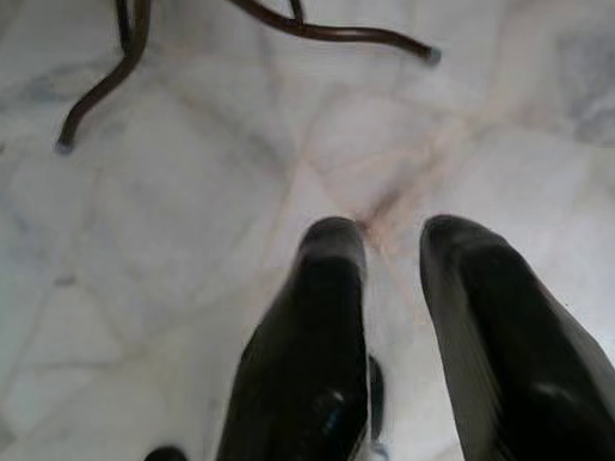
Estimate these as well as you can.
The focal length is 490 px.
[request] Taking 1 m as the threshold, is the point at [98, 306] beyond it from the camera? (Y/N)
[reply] N
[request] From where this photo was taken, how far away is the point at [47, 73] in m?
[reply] about 0.898 m
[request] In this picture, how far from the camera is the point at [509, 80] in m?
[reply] about 0.746 m
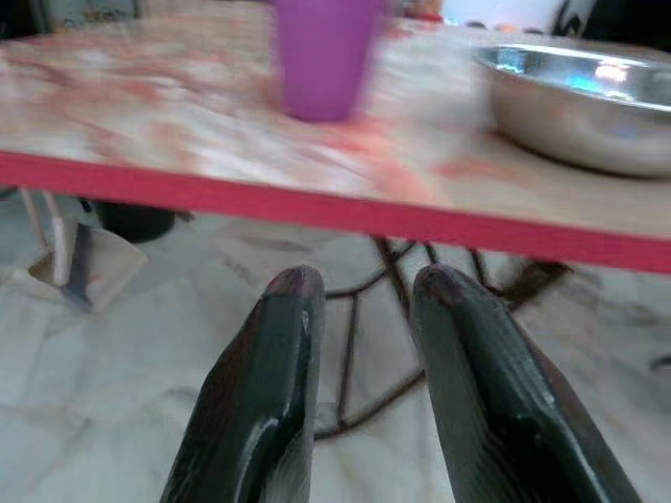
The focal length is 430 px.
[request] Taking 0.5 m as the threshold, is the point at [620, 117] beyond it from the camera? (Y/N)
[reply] N
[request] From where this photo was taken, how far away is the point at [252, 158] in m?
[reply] about 0.220 m
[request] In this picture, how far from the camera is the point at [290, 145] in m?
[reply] about 0.241 m
